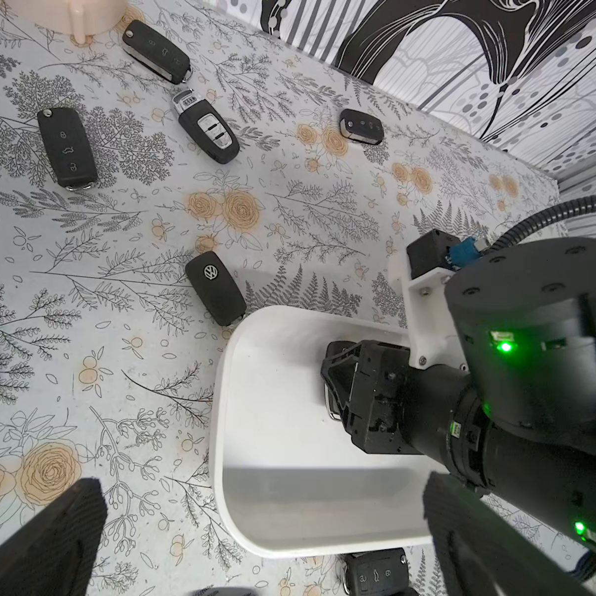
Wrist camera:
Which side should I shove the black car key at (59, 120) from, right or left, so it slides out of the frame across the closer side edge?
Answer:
right
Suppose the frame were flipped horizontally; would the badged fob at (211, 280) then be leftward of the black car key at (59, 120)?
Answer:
yes
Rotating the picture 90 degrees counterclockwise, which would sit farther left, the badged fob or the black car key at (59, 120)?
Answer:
the black car key
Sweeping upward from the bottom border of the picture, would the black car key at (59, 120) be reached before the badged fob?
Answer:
no
